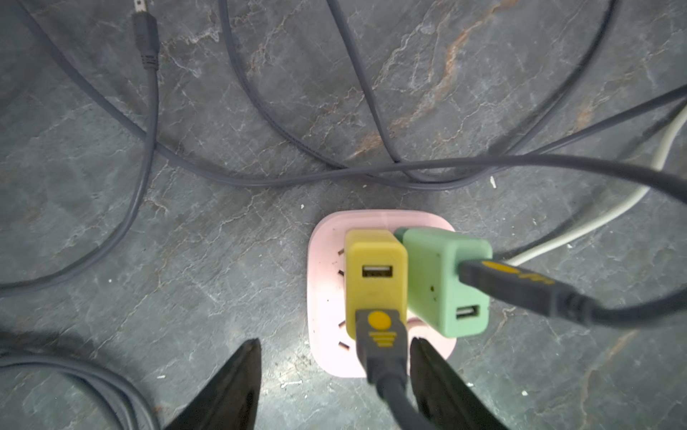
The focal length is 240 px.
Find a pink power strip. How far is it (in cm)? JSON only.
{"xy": [332, 345], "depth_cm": 14.8}
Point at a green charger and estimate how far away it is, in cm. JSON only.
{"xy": [447, 303], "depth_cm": 10.2}
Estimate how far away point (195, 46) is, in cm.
15.7
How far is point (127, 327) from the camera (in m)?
0.17
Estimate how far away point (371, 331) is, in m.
0.08
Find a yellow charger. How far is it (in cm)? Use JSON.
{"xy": [375, 253], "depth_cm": 9.9}
